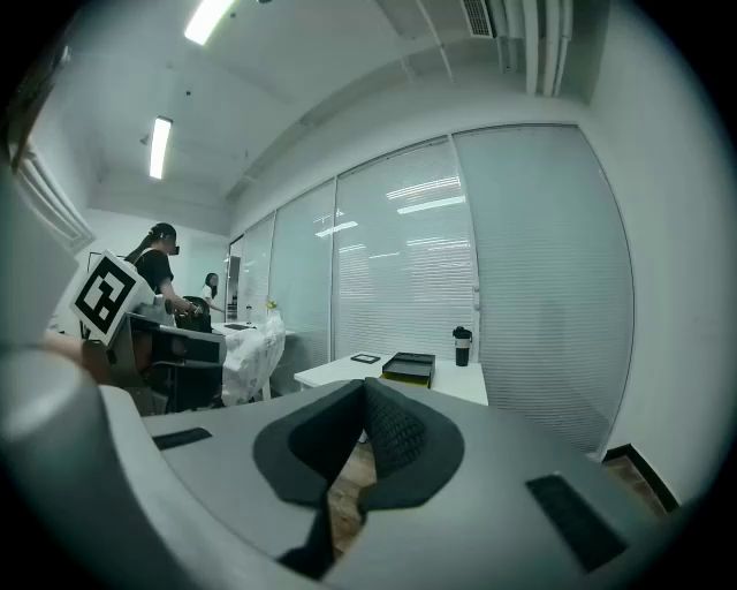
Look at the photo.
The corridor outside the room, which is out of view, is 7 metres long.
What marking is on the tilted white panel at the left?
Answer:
It has a blocky black-and-white square marker pattern.
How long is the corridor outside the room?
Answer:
7 metres
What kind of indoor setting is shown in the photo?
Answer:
An office-like room
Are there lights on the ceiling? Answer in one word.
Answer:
Yes
Length of the straight line joining the box at (411, 368) and the surface at (320, 358)? Use metres. Digits only.
Answer:
1.00
